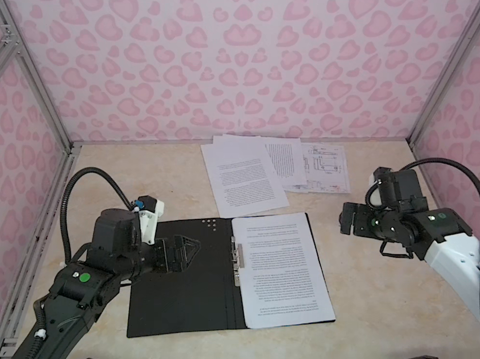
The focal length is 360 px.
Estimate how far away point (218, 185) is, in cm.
111.9
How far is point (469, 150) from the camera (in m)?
1.011
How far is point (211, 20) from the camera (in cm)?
95.3
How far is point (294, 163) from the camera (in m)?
1.167
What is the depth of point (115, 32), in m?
0.972
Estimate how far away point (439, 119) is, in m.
1.130
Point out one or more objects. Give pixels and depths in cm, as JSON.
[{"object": "orange and black folder", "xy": [210, 301], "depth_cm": 88.4}, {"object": "back text paper sheet", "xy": [286, 154], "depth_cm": 118.9}, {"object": "large text paper sheet", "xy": [244, 180], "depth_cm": 112.1}, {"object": "technical drawing paper sheet", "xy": [326, 171], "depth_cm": 115.6}]
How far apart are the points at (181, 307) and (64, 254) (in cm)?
38.1
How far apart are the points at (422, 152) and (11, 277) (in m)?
1.320
